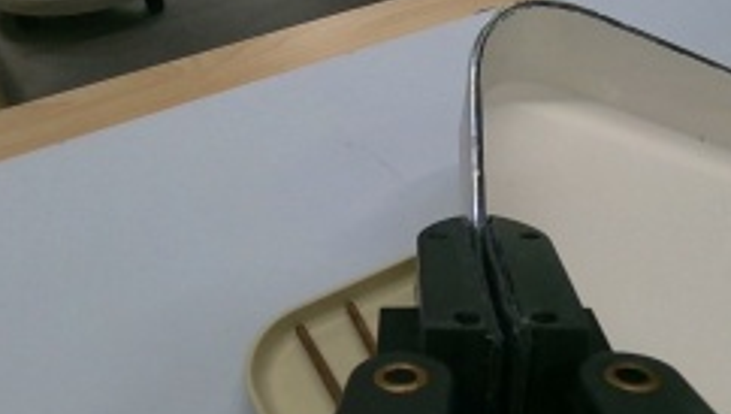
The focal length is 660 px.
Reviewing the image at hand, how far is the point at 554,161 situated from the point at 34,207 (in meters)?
0.301

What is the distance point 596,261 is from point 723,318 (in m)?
0.041

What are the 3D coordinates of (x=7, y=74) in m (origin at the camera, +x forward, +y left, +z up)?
(1.653, 0.858, 0.318)

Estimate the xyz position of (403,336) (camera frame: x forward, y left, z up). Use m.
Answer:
(0.088, -0.005, -0.018)

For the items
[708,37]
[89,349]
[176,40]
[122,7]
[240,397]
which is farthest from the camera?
[122,7]

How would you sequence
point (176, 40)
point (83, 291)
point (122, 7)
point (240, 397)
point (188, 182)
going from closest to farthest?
point (240, 397)
point (83, 291)
point (188, 182)
point (176, 40)
point (122, 7)

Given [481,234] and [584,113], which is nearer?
[481,234]

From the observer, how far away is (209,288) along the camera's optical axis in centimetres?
32.3

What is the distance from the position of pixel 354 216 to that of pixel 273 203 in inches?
1.83

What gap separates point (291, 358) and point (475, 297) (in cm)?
21.0

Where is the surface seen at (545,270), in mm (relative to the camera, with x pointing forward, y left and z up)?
(91, -25, -9)

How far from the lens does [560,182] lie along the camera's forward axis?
188 millimetres

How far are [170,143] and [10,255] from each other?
0.110 metres

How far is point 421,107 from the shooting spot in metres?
0.424

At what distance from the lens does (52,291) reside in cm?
32.8

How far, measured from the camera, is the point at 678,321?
0.172 meters

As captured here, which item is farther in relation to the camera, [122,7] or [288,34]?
[122,7]

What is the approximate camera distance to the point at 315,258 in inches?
13.13

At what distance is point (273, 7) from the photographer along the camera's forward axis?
182.4 centimetres

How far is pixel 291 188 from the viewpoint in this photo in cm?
37.4

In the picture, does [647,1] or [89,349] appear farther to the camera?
[647,1]

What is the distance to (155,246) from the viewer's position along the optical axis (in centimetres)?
34.7

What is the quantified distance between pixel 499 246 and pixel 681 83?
13.7cm
